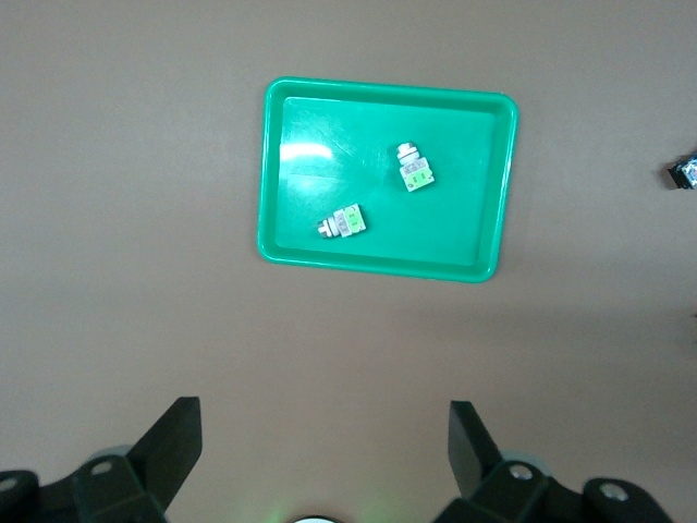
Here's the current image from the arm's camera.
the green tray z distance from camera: 0.59 metres
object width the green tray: 0.34 metres
